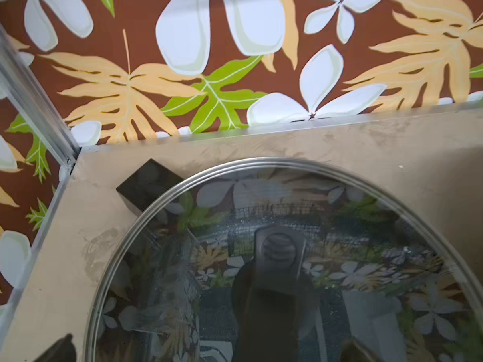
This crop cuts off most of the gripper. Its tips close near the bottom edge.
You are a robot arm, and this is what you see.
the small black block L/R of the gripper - left
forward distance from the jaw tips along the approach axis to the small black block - 28.1 cm
